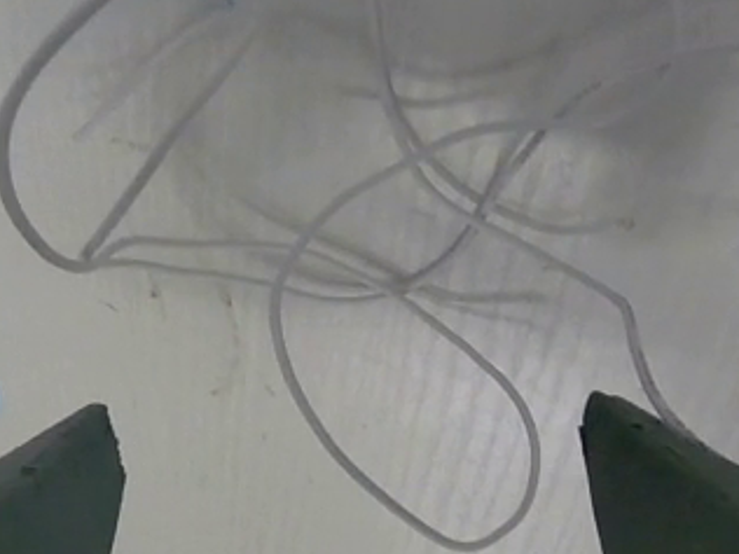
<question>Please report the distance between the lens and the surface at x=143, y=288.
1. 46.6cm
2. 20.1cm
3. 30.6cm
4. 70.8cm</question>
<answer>2</answer>
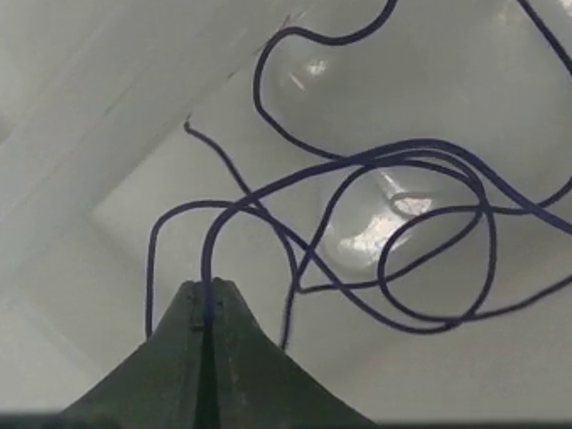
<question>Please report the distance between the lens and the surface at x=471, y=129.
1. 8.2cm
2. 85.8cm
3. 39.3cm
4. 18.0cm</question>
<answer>4</answer>
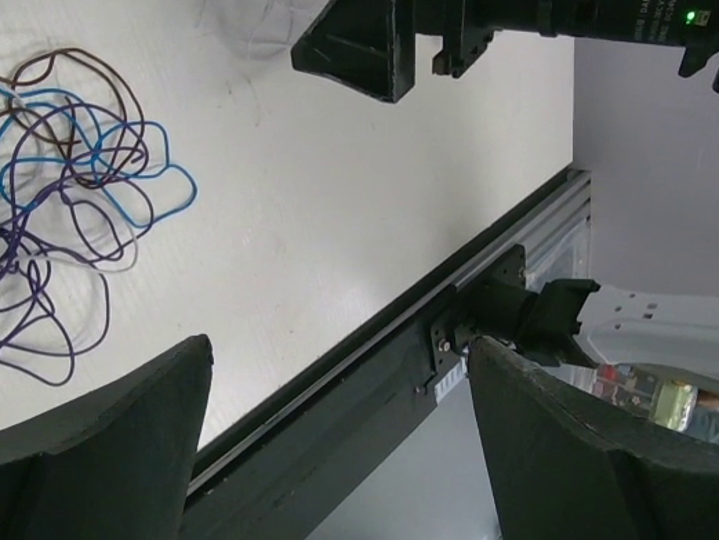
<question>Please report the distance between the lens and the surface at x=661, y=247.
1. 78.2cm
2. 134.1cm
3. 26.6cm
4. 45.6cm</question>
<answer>1</answer>
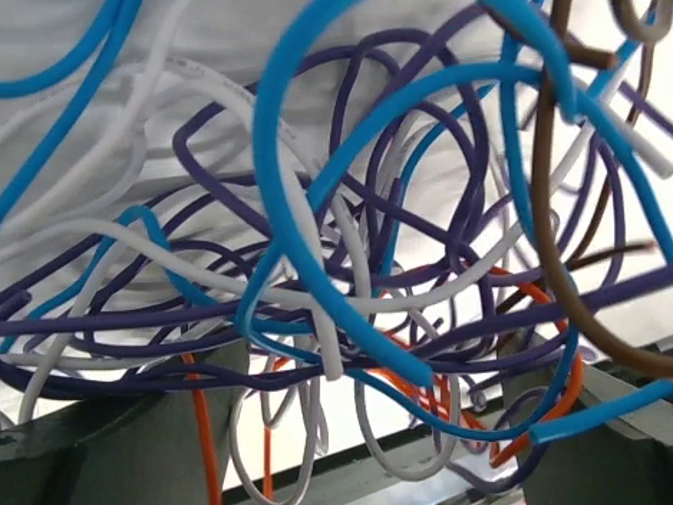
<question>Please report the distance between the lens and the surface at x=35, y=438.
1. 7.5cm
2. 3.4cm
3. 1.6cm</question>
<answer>1</answer>
